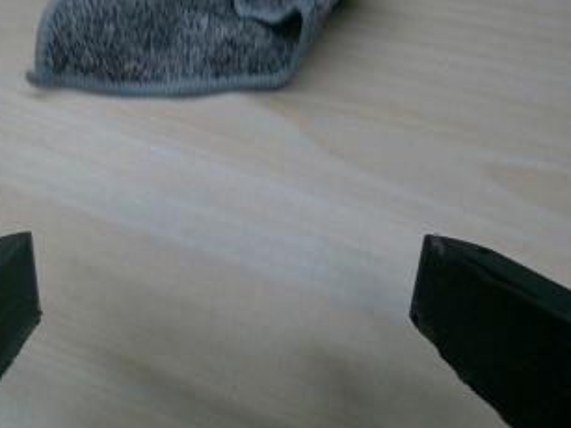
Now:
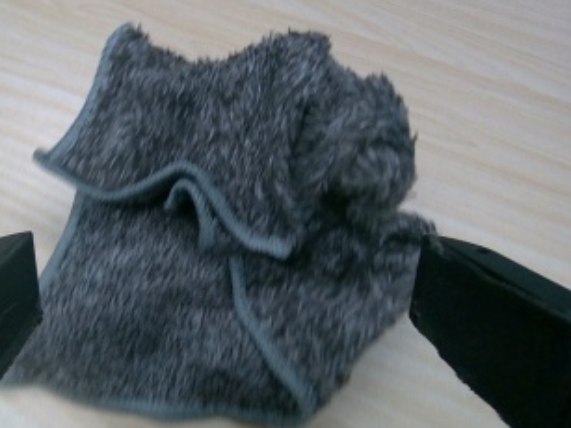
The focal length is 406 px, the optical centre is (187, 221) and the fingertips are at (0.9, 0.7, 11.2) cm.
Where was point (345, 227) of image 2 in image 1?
out of view
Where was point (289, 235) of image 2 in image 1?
out of view
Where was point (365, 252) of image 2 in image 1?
out of view
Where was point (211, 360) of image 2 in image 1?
[218, 33]
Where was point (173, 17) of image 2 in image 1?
out of view
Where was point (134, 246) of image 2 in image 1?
out of view
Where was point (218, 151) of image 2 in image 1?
out of view
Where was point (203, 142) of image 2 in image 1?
out of view
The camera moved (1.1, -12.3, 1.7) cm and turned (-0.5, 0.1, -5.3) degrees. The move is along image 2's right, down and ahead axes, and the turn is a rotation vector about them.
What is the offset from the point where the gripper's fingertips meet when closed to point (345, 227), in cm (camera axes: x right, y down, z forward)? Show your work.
Match in image 1: out of view, so can't triangulate
Depth ≈ 15.4 cm
Right of the camera = (x - centre x) × depth / focal length = (345 - 187) × 15.4 / 406 = 6.0 cm
Down from the camera = (y - centre y) × depth / focal length = (227 - 221) × 15.4 / 406 = 0.2 cm
Offset = (right, down, depth) - fingertips = (6.0, 0.2, 15.4) - (0.9, 0.7, 11.2) = (5.1, -0.5, 4.2) cm
Between the fingers? no
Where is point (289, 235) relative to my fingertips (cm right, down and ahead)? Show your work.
Match in image 1: out of view, so can't triangulate
Depth ≈ 15.1 cm
Right of the camera = (x - centre x) × depth / focal length = (289 - 187) × 15.1 / 406 = 3.8 cm
Down from the camera = (y - centre y) × depth / focal length = (235 - 221) × 15.1 / 406 = 0.5 cm
Offset = (right, down, depth) - fingertips = (3.8, 0.5, 15.1) - (0.9, 0.7, 11.2) = (2.9, -0.2, 3.9) cm
Between the fingers? no
